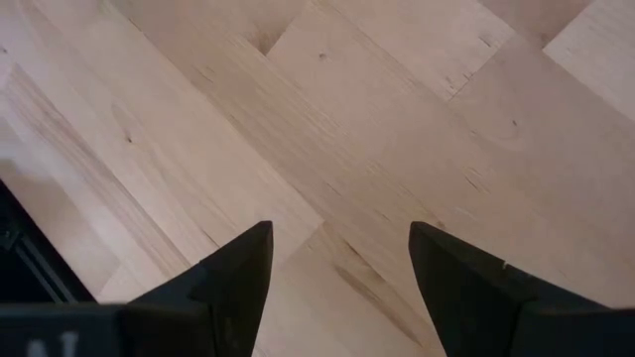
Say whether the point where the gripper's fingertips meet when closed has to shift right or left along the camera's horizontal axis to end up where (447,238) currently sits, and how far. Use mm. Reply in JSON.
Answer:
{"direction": "right", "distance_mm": 27}

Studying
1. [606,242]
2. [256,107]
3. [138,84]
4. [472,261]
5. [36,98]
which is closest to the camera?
[472,261]

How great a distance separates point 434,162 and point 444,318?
10.8 cm

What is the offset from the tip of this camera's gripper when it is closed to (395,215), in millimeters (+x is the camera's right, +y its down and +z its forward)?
(35, 2, 76)

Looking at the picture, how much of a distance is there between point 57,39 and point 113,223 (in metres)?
0.156

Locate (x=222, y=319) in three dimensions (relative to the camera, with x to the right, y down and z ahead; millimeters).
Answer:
(-18, 26, 60)

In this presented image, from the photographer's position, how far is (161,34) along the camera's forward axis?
0.226 meters

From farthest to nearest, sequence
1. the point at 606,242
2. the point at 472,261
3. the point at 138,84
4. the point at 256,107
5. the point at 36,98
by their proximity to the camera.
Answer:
the point at 36,98, the point at 138,84, the point at 256,107, the point at 606,242, the point at 472,261

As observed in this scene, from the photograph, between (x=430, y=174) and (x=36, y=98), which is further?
(x=36, y=98)

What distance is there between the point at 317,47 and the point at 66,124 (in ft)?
0.714

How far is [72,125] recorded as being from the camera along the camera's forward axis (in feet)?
0.845

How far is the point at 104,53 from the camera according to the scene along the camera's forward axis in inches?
9.57

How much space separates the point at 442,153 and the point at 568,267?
0.084 metres

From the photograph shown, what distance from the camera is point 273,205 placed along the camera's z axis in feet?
0.682

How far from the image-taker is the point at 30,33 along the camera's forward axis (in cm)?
26.6

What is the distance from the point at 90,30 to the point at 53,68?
0.165ft

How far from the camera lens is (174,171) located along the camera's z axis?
0.754ft

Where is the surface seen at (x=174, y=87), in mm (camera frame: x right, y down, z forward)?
(-100, -64, 225)

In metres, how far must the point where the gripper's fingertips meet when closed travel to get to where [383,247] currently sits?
0.086

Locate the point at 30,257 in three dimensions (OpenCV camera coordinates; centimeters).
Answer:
(-25.2, 6.9, 28.0)

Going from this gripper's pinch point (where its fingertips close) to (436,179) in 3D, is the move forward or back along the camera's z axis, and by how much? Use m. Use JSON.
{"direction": "forward", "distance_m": 0.068}

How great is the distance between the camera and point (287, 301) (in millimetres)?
209

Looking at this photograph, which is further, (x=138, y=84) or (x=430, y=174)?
(x=138, y=84)

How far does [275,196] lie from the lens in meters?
0.207

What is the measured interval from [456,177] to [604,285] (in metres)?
0.086

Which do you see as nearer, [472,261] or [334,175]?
[472,261]

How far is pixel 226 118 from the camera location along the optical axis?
0.703 ft
